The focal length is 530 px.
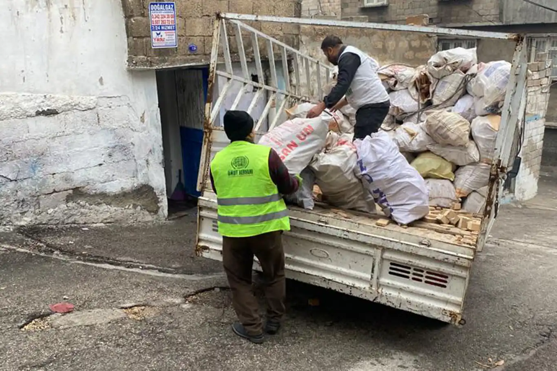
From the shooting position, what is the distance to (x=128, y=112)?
5.71m

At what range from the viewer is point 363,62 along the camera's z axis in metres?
4.72

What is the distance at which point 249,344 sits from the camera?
342 centimetres

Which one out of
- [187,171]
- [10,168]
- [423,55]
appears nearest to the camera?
[10,168]

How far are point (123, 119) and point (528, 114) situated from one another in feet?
20.2

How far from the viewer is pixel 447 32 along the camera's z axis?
3486 mm

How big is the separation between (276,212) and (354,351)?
1.04 meters

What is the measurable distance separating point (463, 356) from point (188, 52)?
4.25 metres

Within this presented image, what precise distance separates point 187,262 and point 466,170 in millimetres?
2705

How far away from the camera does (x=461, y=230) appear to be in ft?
11.6

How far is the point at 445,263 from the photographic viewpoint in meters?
3.11

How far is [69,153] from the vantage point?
534 centimetres

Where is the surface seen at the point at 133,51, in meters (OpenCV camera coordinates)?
(-1.51, -1.40, 5.57)

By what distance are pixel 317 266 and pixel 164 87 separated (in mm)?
4581

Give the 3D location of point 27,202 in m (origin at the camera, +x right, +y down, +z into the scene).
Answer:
(-2.43, 0.16, 5.13)

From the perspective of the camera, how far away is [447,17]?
48.8ft

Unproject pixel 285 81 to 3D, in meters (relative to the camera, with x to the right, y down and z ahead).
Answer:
(0.07, -1.08, 5.52)

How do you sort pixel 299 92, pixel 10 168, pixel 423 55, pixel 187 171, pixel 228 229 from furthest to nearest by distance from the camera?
pixel 423 55 > pixel 187 171 > pixel 299 92 > pixel 10 168 > pixel 228 229

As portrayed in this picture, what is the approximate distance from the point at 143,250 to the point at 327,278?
232 cm

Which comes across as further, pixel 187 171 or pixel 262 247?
pixel 187 171

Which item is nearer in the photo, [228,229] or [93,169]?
[228,229]

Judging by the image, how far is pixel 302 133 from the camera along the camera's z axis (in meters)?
3.69

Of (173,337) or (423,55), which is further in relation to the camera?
(423,55)
